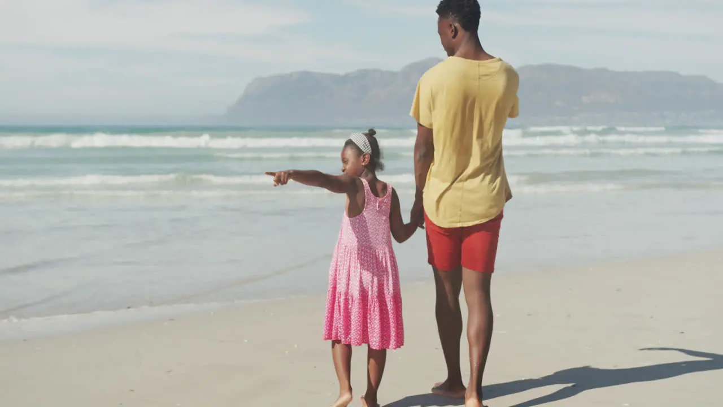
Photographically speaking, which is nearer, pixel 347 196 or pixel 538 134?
pixel 347 196

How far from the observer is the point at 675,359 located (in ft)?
15.1

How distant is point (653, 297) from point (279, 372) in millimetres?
3152

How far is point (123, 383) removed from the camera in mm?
4332

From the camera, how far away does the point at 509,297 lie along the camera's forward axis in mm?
6312

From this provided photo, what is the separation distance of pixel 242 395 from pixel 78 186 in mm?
13854

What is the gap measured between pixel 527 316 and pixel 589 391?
165 cm

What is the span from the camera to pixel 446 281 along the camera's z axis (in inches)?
149

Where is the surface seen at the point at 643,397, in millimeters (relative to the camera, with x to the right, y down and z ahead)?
(1341, 924, 3936)

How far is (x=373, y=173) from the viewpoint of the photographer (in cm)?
374

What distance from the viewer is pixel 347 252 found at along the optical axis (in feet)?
12.3

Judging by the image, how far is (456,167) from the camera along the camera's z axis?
11.7ft

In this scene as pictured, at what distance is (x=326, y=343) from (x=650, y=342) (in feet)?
6.41

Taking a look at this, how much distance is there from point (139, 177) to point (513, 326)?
1526 cm

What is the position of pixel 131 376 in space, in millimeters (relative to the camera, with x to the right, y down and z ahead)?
(-1235, 932, 4445)

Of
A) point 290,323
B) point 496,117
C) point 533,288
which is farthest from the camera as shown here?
point 533,288

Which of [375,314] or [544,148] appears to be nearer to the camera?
[375,314]

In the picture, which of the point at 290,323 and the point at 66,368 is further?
the point at 290,323

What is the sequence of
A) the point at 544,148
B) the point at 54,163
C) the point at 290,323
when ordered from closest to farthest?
the point at 290,323
the point at 54,163
the point at 544,148

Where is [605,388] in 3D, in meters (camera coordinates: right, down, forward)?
(1.22, 0.92, 4.11)

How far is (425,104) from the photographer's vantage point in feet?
11.7

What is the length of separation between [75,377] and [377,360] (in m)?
1.77

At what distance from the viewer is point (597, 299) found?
20.2 feet
